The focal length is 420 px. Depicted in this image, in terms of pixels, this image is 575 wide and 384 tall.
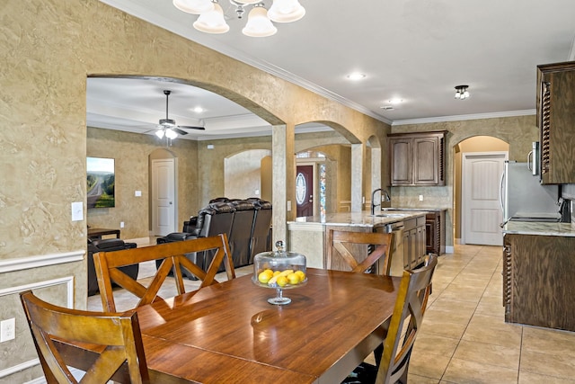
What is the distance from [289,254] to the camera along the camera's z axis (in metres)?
2.09

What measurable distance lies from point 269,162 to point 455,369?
407 inches

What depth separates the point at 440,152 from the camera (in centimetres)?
757

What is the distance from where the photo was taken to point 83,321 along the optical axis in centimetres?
95

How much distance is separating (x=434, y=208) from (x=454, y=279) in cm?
240

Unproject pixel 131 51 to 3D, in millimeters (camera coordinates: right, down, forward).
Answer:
(-1107, -995, 2990)

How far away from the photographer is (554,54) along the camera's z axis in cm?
417

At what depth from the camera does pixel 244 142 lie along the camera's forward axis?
1034cm

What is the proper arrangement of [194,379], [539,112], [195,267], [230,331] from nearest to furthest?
[194,379]
[230,331]
[195,267]
[539,112]

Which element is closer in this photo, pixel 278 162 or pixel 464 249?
pixel 278 162

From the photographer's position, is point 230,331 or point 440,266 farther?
point 440,266

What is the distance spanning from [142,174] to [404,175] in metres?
5.67

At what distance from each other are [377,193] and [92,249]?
197 inches

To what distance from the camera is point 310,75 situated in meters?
4.91

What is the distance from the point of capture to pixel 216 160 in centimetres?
1061

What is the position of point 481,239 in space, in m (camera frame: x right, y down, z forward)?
(4.17, 1.03, 9.08)

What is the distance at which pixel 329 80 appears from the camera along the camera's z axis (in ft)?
16.8

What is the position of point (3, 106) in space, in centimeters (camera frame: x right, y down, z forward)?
(-153, -46, 227)

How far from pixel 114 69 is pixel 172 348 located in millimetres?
2197

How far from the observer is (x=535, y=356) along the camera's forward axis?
122 inches

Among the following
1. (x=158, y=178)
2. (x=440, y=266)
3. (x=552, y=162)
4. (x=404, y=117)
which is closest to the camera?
(x=552, y=162)

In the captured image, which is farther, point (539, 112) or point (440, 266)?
point (440, 266)

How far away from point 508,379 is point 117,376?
2.56m
